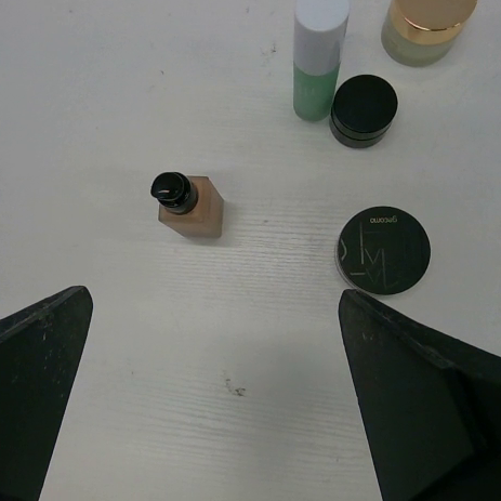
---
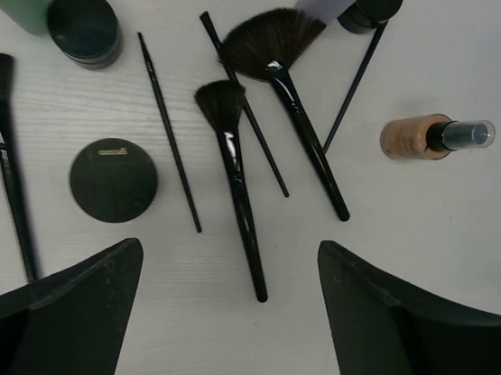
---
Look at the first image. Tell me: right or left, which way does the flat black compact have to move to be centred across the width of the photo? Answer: left
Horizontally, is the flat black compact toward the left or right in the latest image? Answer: left
